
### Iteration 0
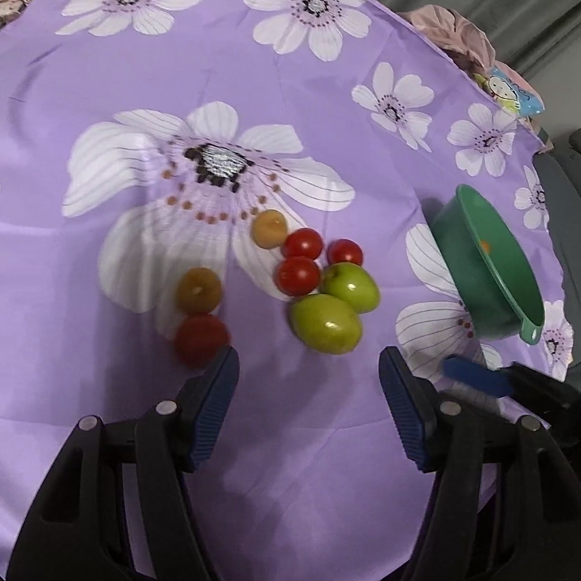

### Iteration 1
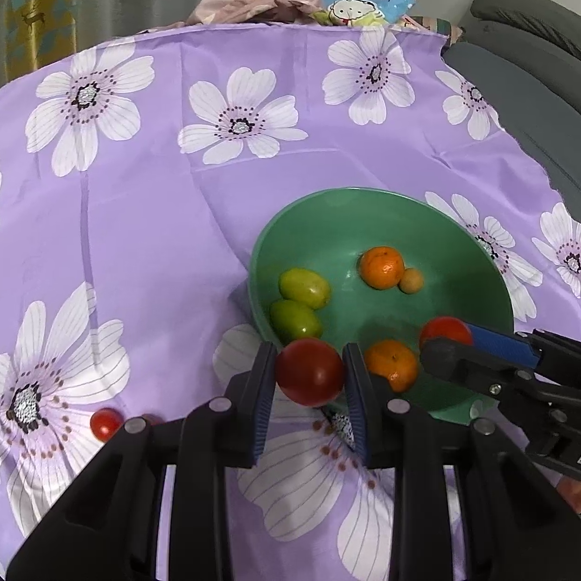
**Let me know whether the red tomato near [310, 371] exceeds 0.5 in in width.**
Yes

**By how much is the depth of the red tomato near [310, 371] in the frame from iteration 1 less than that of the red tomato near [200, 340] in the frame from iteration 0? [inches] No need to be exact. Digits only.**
1

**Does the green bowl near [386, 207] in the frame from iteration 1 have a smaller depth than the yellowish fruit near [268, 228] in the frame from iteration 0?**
No

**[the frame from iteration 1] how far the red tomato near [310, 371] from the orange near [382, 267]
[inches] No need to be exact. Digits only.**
7

